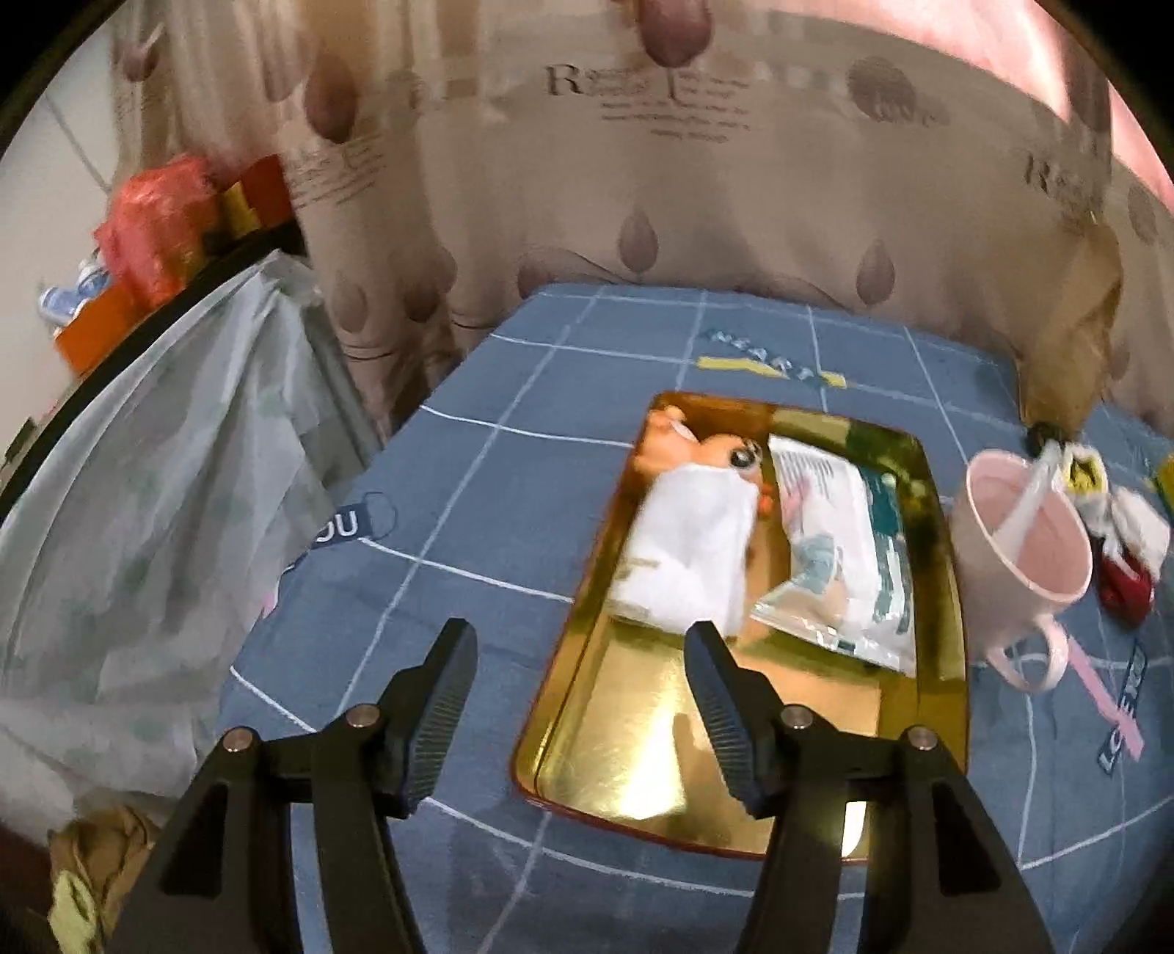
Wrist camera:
Query: Locate the wipes packet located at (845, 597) in 3D relative to the camera. Output x, y, z in mm, where the axes are x forward, y left, z up.
Result: (176, -121, -42)
